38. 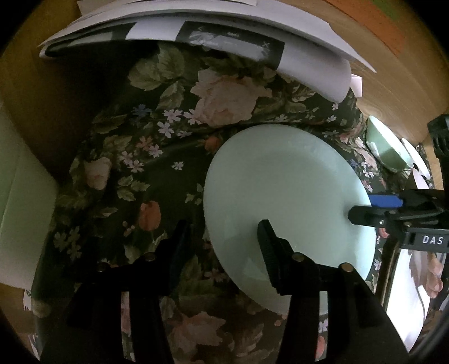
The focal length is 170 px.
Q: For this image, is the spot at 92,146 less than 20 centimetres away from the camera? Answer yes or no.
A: yes
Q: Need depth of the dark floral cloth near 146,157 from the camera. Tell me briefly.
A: Somewhere near 14.3 centimetres.
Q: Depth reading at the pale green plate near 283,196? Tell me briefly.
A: Maybe 14.4 centimetres.
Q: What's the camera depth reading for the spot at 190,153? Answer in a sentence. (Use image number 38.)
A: It's roughly 15.1 centimetres from the lens.
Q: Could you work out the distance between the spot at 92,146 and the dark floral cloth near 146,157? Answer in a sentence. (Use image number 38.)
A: The distance is about 5.1 centimetres.
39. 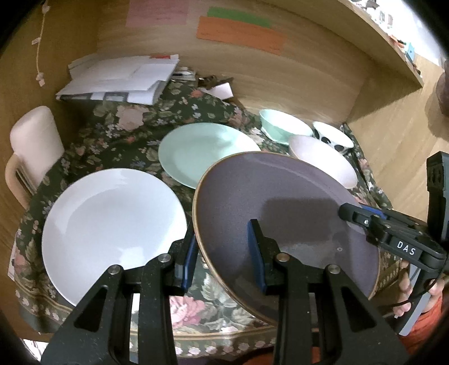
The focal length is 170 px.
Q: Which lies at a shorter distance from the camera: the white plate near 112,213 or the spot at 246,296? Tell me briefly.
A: The spot at 246,296, it seems.
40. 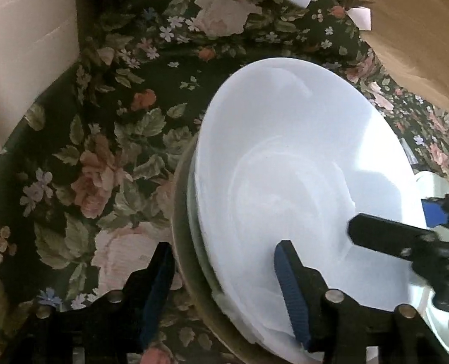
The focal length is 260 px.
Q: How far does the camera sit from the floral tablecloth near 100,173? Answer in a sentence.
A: It's about 16.1 centimetres away.
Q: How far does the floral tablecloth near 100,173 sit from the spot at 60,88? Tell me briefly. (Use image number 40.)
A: Estimated: 6.8 centimetres.
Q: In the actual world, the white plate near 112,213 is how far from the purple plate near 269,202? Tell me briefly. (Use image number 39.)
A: approx 19.2 centimetres
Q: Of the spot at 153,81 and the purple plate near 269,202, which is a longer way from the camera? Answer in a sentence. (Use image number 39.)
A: The farther one is the spot at 153,81.
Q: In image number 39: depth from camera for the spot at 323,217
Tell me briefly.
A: Estimated at 16.6 centimetres.
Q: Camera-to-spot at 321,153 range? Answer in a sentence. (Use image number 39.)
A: It's about 33.7 centimetres away.
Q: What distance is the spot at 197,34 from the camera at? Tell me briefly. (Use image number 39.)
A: 28.0 centimetres from the camera.
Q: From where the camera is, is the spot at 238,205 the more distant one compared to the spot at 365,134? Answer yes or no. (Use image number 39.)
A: no
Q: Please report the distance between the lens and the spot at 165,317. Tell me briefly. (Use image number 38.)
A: Approximately 8.1 centimetres.
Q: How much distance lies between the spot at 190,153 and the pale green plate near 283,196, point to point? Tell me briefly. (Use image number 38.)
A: Around 9.1 centimetres, point to point.
